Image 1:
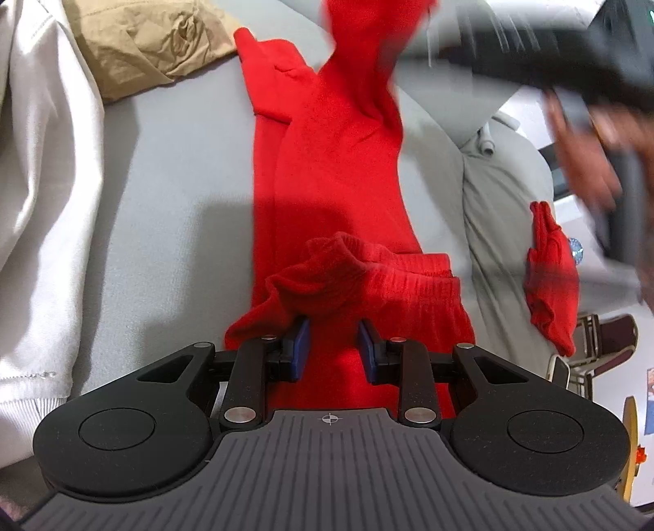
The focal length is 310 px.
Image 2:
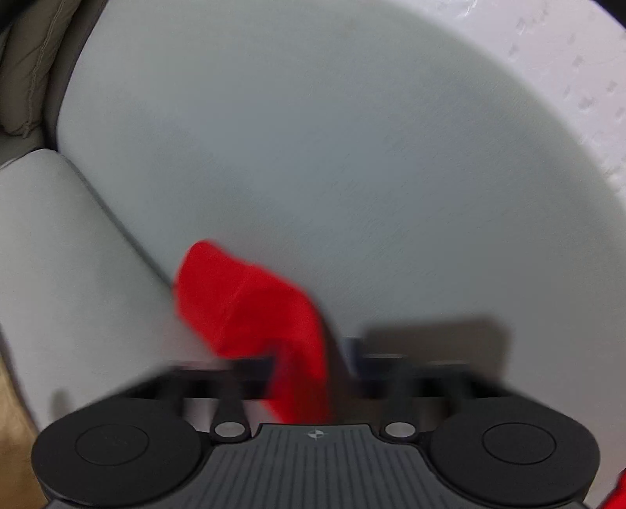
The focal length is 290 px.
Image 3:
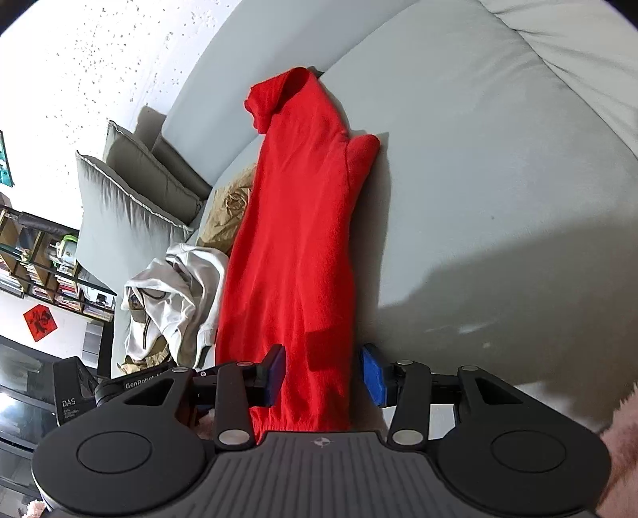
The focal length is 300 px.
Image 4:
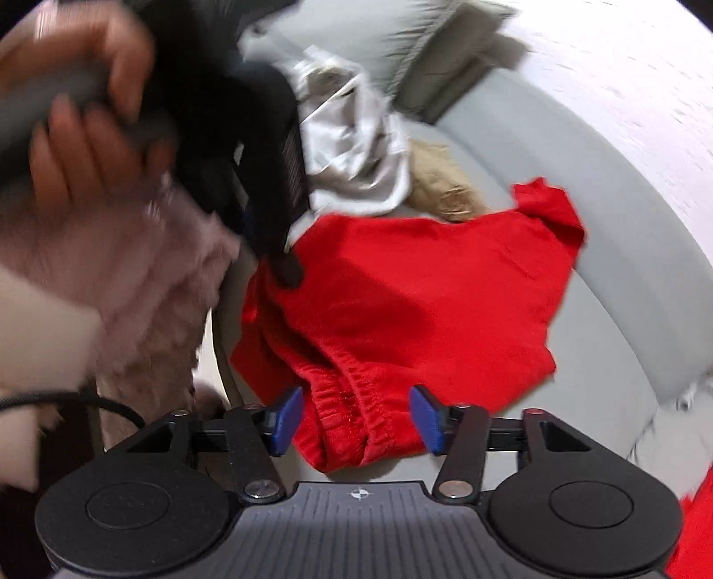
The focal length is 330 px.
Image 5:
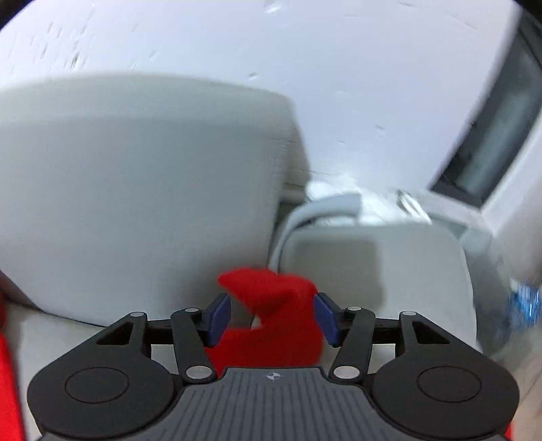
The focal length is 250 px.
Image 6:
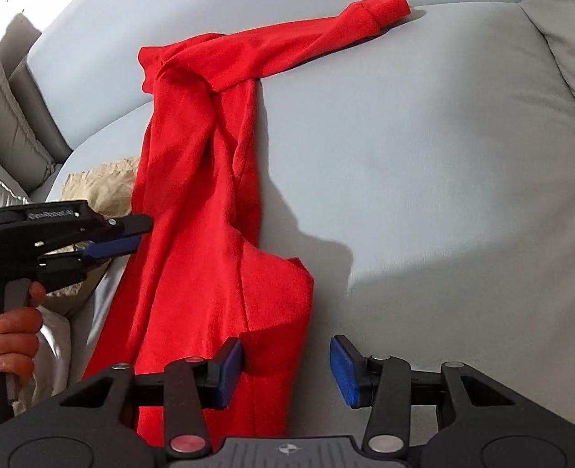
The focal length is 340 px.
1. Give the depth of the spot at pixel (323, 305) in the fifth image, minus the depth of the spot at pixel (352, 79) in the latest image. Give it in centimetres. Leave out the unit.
-17.1
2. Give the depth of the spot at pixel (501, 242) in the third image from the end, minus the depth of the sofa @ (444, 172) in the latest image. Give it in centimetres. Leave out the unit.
24.6
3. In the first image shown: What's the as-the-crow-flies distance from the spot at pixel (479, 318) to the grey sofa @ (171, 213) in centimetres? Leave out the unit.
37.2
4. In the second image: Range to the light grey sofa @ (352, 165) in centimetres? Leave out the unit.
16.6
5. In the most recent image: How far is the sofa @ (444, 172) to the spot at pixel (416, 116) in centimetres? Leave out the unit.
5.9
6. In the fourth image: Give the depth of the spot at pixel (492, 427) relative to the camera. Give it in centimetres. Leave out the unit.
8.3
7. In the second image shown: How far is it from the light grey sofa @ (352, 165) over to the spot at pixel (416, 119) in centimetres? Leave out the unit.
4.8
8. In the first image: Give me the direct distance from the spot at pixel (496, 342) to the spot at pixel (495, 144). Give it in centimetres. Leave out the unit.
41.1
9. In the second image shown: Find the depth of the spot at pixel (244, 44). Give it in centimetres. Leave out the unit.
15.9
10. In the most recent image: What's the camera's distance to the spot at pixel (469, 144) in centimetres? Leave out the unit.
20.1
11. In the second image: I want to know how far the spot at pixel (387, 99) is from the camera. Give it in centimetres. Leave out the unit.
14.3
